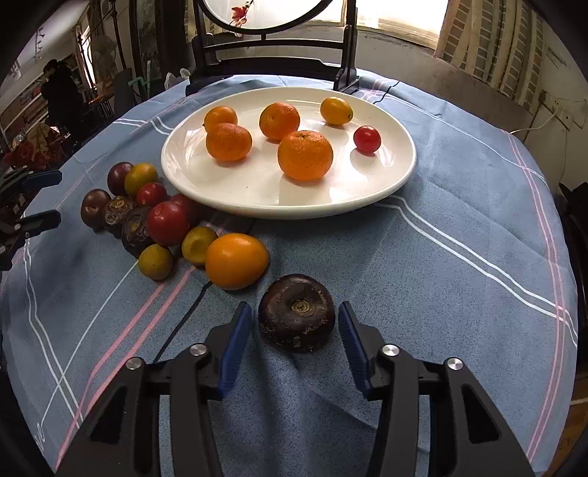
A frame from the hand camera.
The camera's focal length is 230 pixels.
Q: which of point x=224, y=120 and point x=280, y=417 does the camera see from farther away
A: Point x=224, y=120 is the farther one.
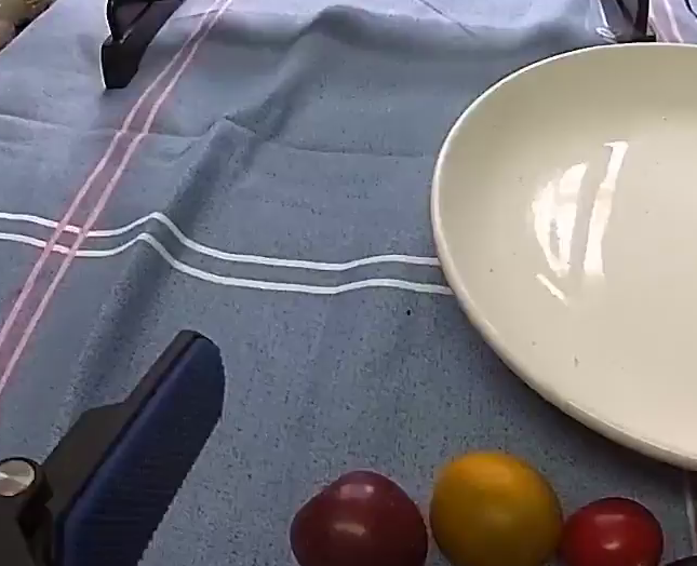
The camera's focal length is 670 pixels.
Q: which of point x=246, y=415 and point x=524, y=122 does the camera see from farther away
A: Point x=524, y=122 is the farther one.
